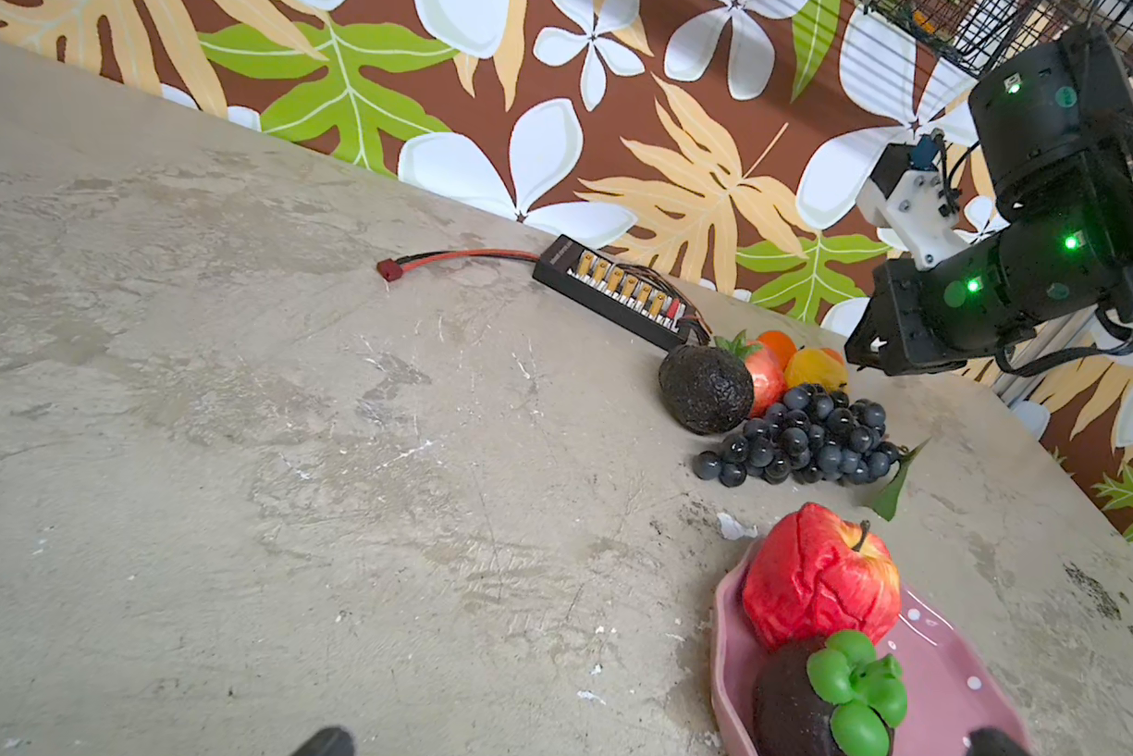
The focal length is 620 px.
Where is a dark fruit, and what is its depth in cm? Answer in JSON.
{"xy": [703, 377], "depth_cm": 42.4}
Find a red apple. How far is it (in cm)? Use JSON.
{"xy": [820, 585], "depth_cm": 29.0}
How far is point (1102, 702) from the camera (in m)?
0.44
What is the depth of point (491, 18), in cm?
51.5
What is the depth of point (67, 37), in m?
0.47
